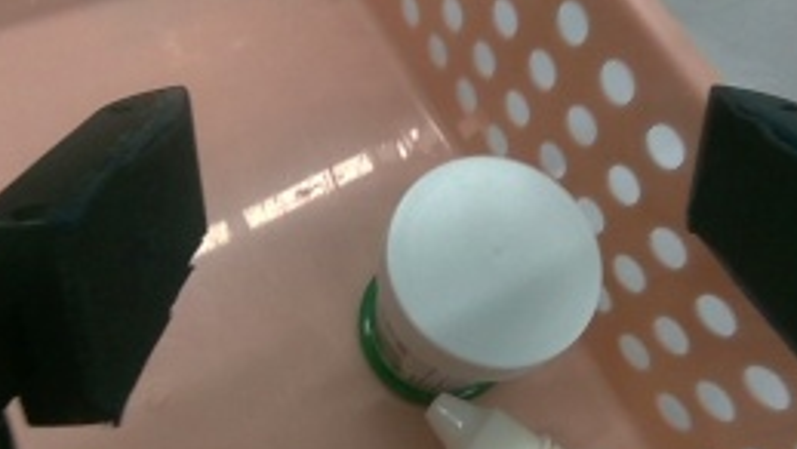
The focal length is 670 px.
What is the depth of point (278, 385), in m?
0.15
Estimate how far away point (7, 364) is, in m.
0.07
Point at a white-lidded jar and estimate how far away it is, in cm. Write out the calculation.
Location: (487, 284)
Edges: (422, 178), (520, 374)
Apparent size = sqrt((520 - 422)**2 + (374 - 178)**2) = 219 px
Actual size ~ 3.8 cm
Distance from the camera = focal length * actual size / apparent size = 670 * 3.8 / 219 = 11.6 cm
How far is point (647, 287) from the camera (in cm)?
13.9
